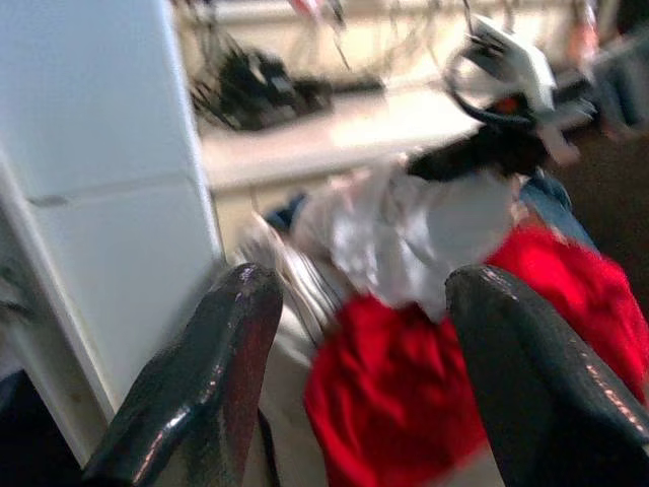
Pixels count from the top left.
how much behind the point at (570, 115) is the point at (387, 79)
about 0.754 metres
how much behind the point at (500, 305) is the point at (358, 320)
about 0.247 metres
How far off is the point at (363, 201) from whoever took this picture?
about 0.372 metres
